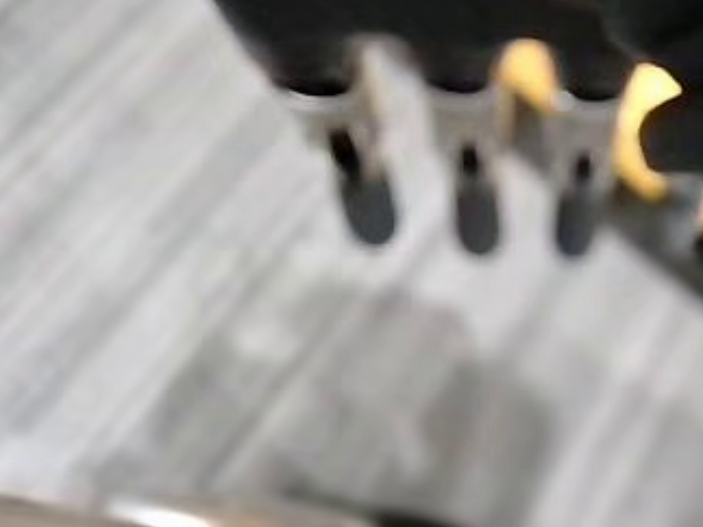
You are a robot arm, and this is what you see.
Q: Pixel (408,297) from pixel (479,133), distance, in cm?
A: The estimated distance from pixel (479,133) to pixel (408,297) is 45.1 cm.
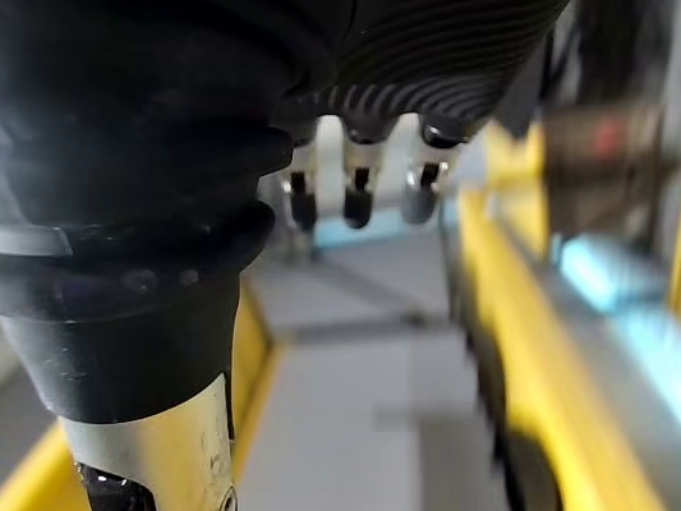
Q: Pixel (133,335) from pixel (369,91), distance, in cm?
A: The estimated distance from pixel (369,91) to pixel (133,335) is 7.1 cm.
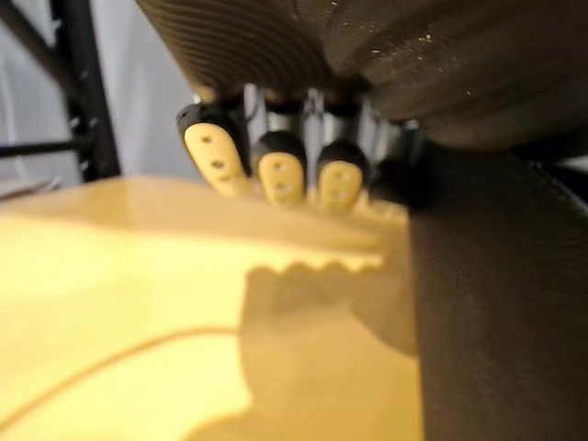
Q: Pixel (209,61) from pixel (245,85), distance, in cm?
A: The estimated distance from pixel (245,85) to pixel (209,61) is 1.7 cm.
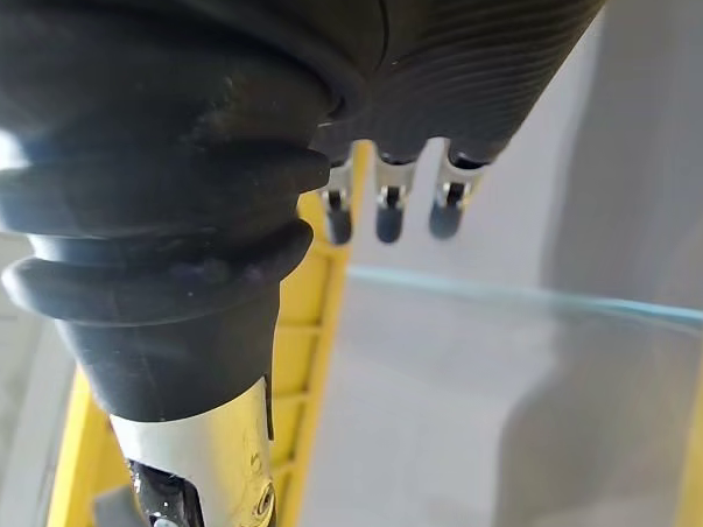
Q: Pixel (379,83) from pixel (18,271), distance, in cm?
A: The estimated distance from pixel (18,271) to pixel (379,83) is 7.7 cm.
